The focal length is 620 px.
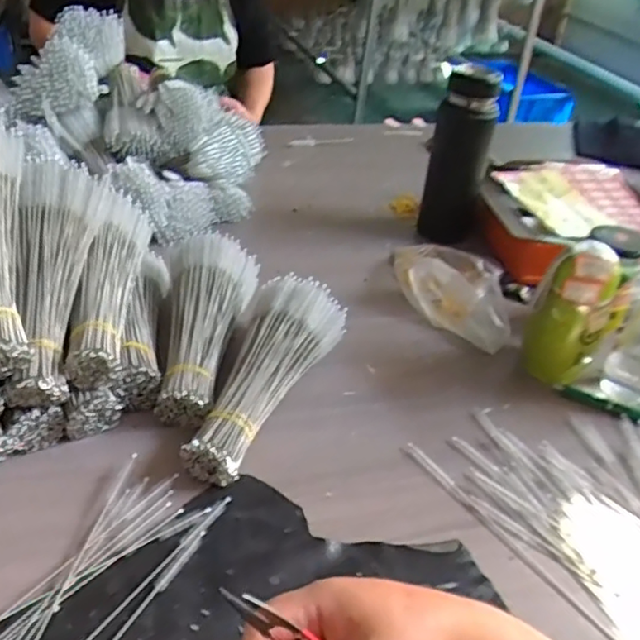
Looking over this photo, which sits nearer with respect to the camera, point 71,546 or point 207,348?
point 71,546

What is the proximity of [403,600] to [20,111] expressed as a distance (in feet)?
2.63

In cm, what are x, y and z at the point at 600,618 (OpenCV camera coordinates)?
(21.4, 22.8, 47.2)

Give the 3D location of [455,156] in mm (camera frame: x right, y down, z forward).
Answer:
(188, -227, 859)

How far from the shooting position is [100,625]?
1.431 ft

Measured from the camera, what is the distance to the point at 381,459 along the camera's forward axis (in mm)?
582

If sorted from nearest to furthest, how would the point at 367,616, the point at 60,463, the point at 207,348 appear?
1. the point at 367,616
2. the point at 60,463
3. the point at 207,348

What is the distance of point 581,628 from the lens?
1.538 ft

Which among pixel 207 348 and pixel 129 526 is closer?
pixel 129 526

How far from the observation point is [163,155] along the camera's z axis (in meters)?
0.91

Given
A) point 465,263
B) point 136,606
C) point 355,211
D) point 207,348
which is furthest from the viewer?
point 355,211

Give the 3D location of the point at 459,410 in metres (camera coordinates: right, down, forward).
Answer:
(0.144, 0.093, 0.638)

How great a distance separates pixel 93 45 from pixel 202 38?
0.38 m

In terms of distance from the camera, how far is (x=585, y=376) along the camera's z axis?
0.75 metres

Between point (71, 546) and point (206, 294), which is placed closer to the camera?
point (71, 546)

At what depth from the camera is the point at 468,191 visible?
0.88 m

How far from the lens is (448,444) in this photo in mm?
598

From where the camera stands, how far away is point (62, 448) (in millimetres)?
555

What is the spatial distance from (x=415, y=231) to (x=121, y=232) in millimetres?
450

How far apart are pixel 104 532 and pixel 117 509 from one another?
2.2 centimetres

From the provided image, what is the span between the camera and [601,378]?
729mm

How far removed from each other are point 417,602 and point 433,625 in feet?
0.05

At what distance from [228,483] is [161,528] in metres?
0.07
